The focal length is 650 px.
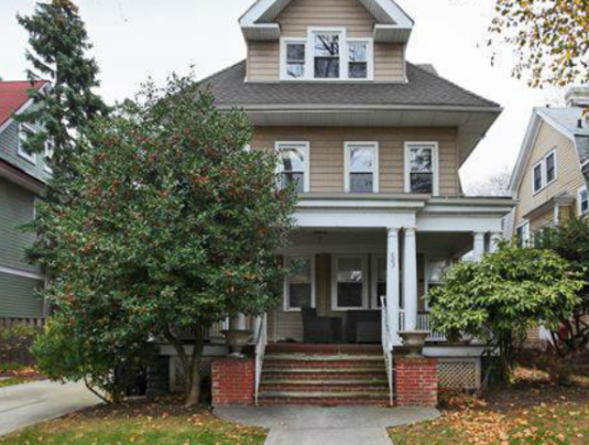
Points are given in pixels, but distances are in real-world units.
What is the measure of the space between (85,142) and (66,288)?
2.85m

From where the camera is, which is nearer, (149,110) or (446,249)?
(149,110)

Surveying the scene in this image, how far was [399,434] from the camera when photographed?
8723 mm

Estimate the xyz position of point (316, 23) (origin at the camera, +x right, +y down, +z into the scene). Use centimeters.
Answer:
(53, -482, 1573)

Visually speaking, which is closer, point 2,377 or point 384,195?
point 384,195

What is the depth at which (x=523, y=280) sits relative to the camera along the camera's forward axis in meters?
10.8

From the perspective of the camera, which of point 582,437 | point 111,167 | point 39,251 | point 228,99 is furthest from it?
point 39,251

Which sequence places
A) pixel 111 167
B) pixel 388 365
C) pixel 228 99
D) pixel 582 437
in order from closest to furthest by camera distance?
pixel 582 437
pixel 111 167
pixel 388 365
pixel 228 99

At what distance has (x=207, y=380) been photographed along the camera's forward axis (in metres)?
12.4

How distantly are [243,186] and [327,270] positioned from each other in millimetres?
6515

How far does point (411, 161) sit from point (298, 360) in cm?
542

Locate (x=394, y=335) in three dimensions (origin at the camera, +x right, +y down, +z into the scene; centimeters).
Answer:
(184, 207, 1210)

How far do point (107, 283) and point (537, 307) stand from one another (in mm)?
6598

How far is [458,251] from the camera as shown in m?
16.6

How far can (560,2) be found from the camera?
752 cm

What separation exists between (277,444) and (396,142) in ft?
27.8

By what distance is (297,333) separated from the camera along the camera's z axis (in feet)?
52.2

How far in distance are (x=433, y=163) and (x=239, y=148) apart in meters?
5.87

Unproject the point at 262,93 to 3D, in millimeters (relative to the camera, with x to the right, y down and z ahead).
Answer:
(-733, -2974, 14972)

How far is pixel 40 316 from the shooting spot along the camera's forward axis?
22.3 m

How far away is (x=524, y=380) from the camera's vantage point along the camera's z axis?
12009mm

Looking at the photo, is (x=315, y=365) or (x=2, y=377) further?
(x=2, y=377)

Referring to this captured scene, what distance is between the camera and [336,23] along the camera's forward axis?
15733 millimetres
